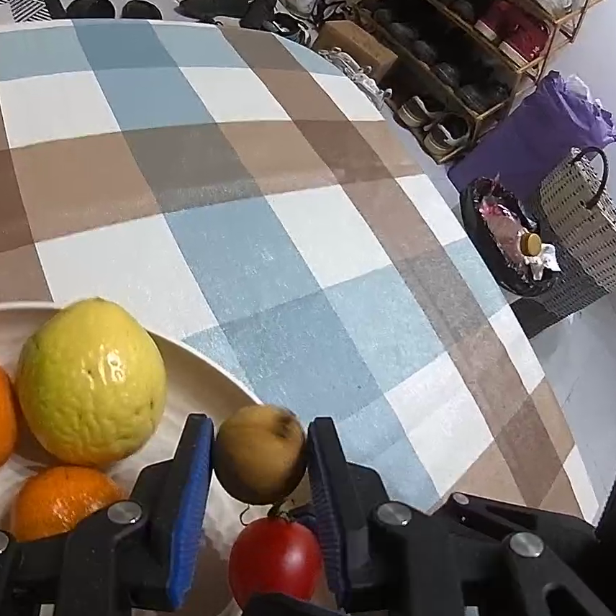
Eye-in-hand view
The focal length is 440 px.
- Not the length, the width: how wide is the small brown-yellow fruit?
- 1.0 inches.
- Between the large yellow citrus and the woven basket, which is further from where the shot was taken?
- The woven basket.
